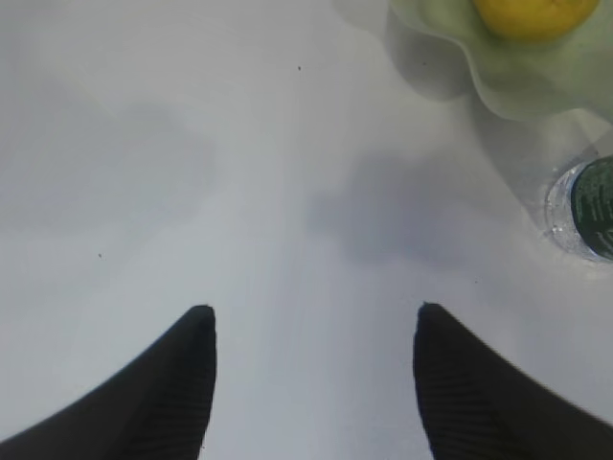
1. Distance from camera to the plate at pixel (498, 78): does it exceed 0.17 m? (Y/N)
Y.
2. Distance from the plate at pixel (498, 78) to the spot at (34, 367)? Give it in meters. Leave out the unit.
0.294
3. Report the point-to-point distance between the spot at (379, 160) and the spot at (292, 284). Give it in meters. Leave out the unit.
0.085
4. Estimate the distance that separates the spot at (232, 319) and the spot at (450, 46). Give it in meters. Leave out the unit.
0.200
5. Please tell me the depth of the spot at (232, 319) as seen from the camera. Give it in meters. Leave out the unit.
0.249
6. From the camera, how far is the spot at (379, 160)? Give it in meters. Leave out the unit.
0.267
